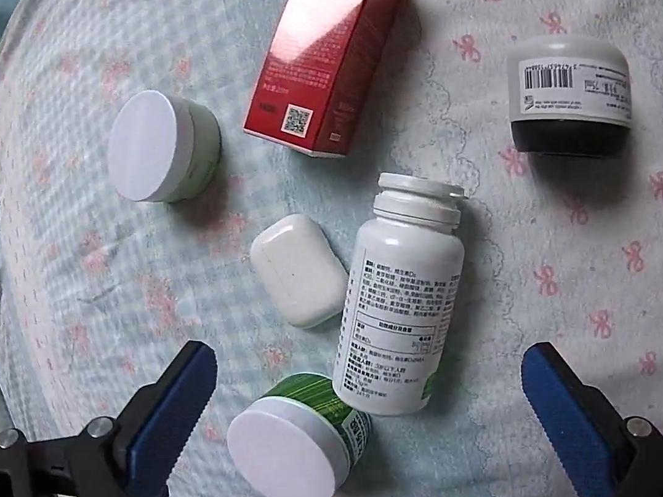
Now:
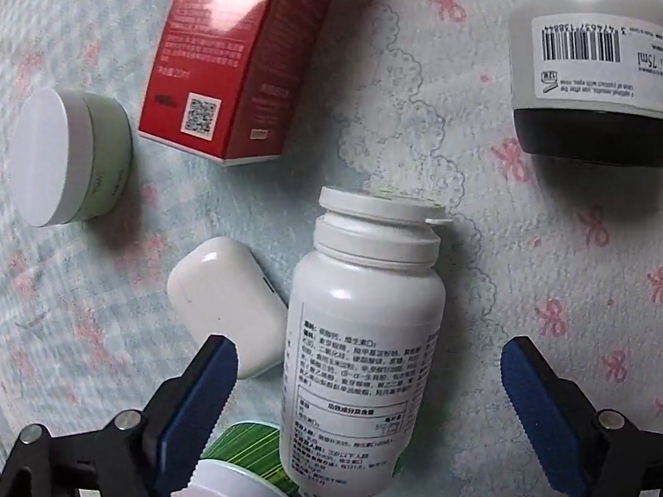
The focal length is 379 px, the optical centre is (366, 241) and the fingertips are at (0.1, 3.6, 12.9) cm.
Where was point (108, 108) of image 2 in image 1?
[201, 112]
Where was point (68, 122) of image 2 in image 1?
[175, 118]
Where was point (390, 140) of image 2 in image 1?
[427, 146]
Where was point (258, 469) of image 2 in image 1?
[312, 402]
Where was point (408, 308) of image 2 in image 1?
[437, 252]
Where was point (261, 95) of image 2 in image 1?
[338, 109]
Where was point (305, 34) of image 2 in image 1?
[367, 68]
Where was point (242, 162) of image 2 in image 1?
[324, 155]
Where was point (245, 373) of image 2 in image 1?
[308, 321]
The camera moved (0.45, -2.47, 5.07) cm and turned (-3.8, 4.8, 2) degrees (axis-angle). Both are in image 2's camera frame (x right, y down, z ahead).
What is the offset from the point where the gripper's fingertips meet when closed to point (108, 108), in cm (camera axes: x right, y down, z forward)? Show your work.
Same point in image 1: (201, 112)
Lens distortion: too large to triangulate
Depth ≈ 14.5 cm
Right of the camera ≈ -12.7 cm
Down from the camera ≈ -6.5 cm
From the fingertips = (right, down, depth) - fingertips = (-12.7, -6.5, 14.5) - (0.1, 3.6, 12.9) = (-12.8, -10.1, 1.6) cm
Between the fingers? no
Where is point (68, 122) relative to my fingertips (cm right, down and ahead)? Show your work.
Same point in image 1: (175, 118)
Lens distortion: too large to triangulate
Depth ≈ 11.9 cm
Right of the camera ≈ -12.9 cm
Down from the camera ≈ -5.1 cm
From the fingertips = (right, down, depth) - fingertips = (-12.9, -5.1, 11.9) - (0.1, 3.6, 12.9) = (-13.0, -8.7, -1.0) cm
Between the fingers? no
